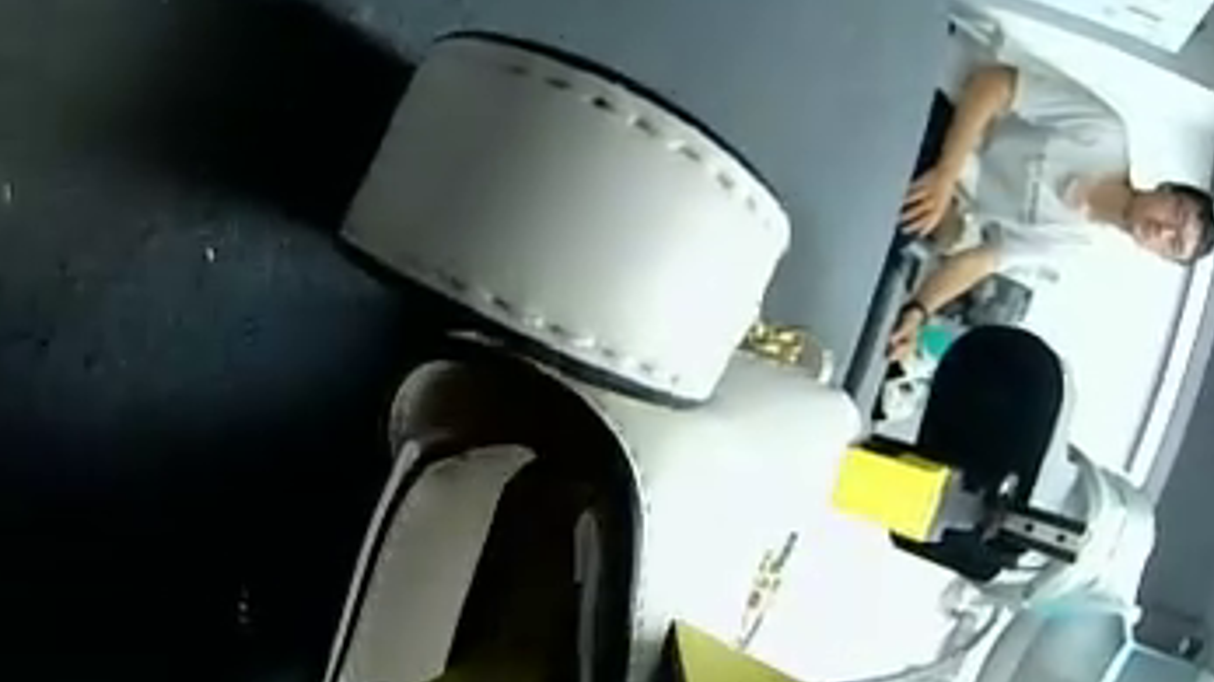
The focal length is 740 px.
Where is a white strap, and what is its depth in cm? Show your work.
Location: (533, 190)
Endpoints: (512, 331), (639, 94)
Size in pixels = √((639 - 512)² + (331 - 94)²) = 269 px
Real size ≈ 2.3 cm
Depth = focal length · real size / size in pixels = 740 · 2.3 / 269 = 6.3 cm
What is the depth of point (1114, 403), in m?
4.178
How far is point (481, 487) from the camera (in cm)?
9.8
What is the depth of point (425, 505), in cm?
9.8
